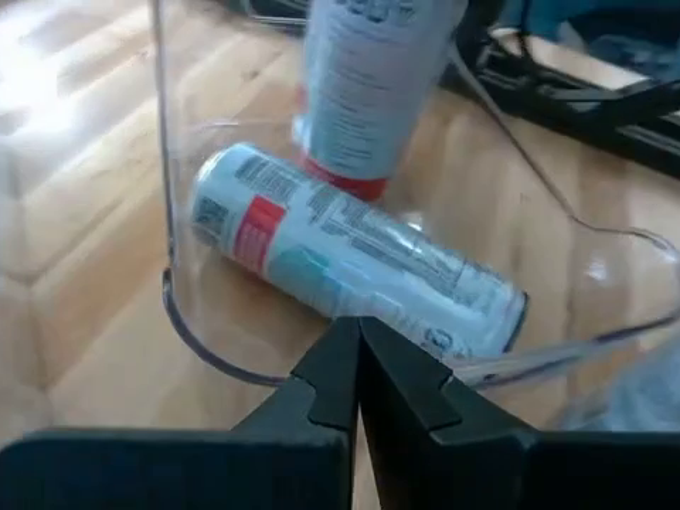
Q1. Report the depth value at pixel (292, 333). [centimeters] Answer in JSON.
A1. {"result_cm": 22.5}

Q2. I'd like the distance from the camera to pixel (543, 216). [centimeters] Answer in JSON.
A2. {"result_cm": 31.8}

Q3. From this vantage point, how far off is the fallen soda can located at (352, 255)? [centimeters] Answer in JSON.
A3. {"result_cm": 19.5}

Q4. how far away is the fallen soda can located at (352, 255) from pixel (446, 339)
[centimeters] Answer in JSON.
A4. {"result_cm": 5.1}

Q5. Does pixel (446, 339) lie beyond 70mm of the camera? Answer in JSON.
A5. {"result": true}

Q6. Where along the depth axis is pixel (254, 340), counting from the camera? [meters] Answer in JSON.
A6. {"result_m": 0.219}

